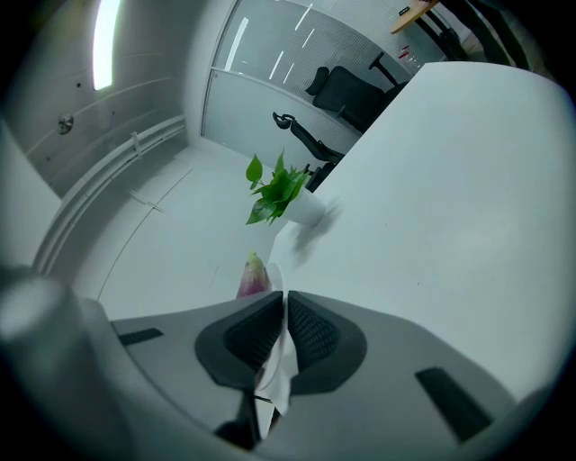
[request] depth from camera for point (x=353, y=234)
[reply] The depth is 21.6 cm.
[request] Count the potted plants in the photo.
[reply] There is one potted plant.
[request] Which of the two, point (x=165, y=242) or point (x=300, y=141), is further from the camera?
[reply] Point (x=300, y=141) is the farther one.
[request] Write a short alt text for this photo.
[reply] A gripper's wide-angle view of a white table in an office, with a vegetable and a potted plant near its edge.
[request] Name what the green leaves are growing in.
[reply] A white pot
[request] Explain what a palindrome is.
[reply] A palindrome is a word or phrase that reads the same forwards and backwards.
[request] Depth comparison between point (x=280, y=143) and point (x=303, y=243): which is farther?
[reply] Point (x=280, y=143) is further away.
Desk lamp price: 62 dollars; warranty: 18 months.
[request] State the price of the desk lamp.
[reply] 62 dollars
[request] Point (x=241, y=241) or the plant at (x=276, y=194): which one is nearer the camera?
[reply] The plant at (x=276, y=194) is nearer the lens.
